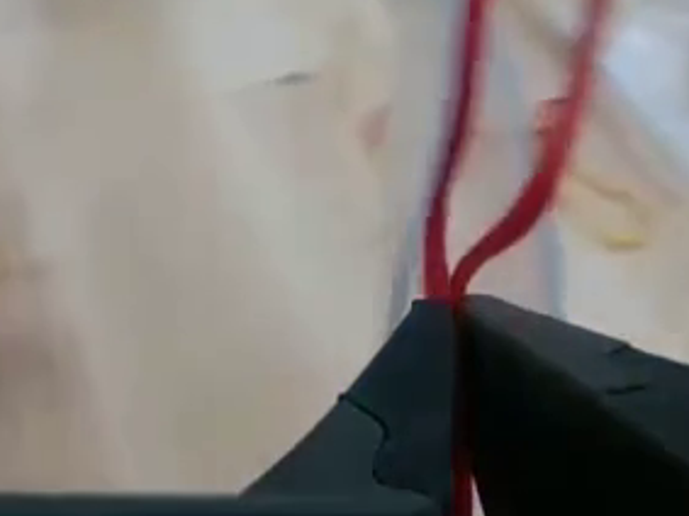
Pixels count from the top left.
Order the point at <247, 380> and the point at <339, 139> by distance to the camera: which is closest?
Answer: The point at <247, 380>
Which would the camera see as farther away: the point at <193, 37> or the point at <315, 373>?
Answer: The point at <193, 37>
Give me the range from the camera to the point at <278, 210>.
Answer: About 335 millimetres
